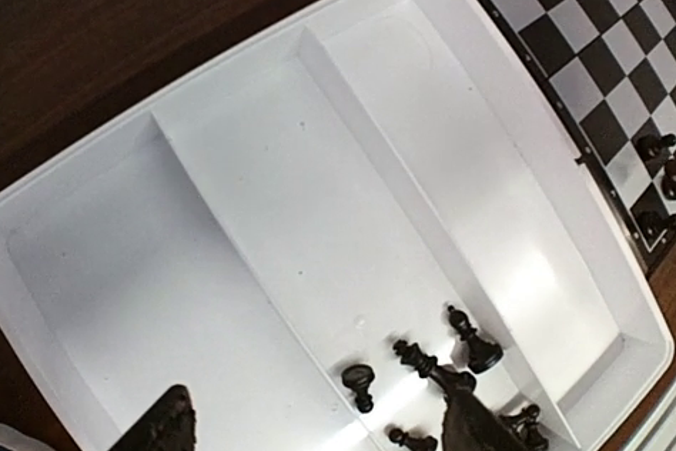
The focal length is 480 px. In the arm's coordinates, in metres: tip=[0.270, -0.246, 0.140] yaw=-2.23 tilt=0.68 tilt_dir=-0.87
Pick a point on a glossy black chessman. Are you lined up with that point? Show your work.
Glossy black chessman: pixel (484, 353)
Going straight down, the gripper lands at: (274, 339)
Offset right in the image ≈ 0.102 m
Offset up in the image ≈ -0.011 m
Image right, in the arm's axes = (cos(yaw), sin(yaw)) = (cos(-2.23), sin(-2.23)) = (-0.612, -0.790)
Image up, in the arm's axes = (-sin(yaw), cos(yaw)) = (0.790, -0.612)
Move = offset right × image right + offset up × image up = 0.102 × (-0.612, -0.790) + (-0.011) × (0.790, -0.612) = (-0.071, -0.074) m
Target = tip + move = (0.270, -0.246) + (-0.071, -0.074) = (0.199, -0.320) m
Distance to move = √((-0.071)² + (-0.074)²) = 0.103 m
Lined up (within 0.02 m)? 0.103 ≥ 0.02, so no
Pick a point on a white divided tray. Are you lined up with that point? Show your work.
White divided tray: pixel (364, 170)
Going straight down, the gripper lands at: (274, 339)
Offset right in the image ≈ 0.043 m
Offset up in the image ≈ 0.083 m
Image right, in the arm's axes = (cos(yaw), sin(yaw)) = (cos(-2.23), sin(-2.23)) = (-0.612, -0.790)
Image up, in the arm's axes = (-sin(yaw), cos(yaw)) = (0.790, -0.612)
Move = offset right × image right + offset up × image up = 0.043 × (-0.612, -0.790) + 0.083 × (0.790, -0.612) = (0.039, -0.085) m
Target = tip + move = (0.270, -0.246) + (0.039, -0.085) = (0.309, -0.331) m
Distance to move = √(0.039² + (-0.085)²) = 0.094 m
Lined up (within 0.02 m)? 0.094 ≥ 0.02, so no
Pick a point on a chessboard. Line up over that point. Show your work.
Chessboard: pixel (605, 6)
Going straight down, the gripper lands at: (274, 339)
Offset right in the image ≈ 0.218 m
Offset up in the image ≈ 0.200 m
Image right, in the arm's axes = (cos(yaw), sin(yaw)) = (cos(-2.23), sin(-2.23)) = (-0.612, -0.790)
Image up, in the arm's axes = (-sin(yaw), cos(yaw)) = (0.790, -0.612)
Move = offset right × image right + offset up × image up = 0.218 × (-0.612, -0.790) + 0.200 × (0.790, -0.612) = (0.025, -0.295) m
Target = tip + move = (0.270, -0.246) + (0.025, -0.295) = (0.295, -0.541) m
Distance to move = √(0.025² + (-0.295)²) = 0.296 m
Lined up already (within 0.02 m)? 0.296 ≥ 0.02, so no
